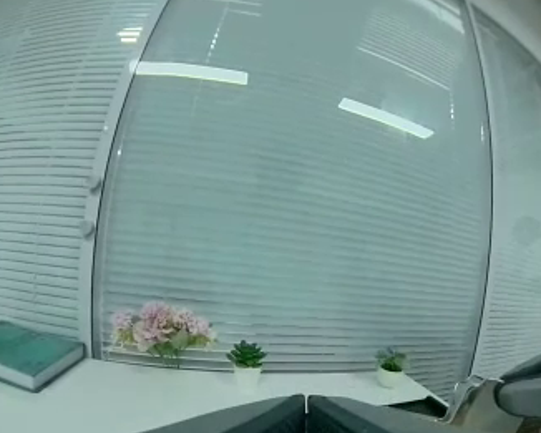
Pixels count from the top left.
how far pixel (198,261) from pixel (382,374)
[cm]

47.8

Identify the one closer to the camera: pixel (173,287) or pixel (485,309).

pixel (173,287)

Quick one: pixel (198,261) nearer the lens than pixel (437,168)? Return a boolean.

true

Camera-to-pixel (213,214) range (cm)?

53.3

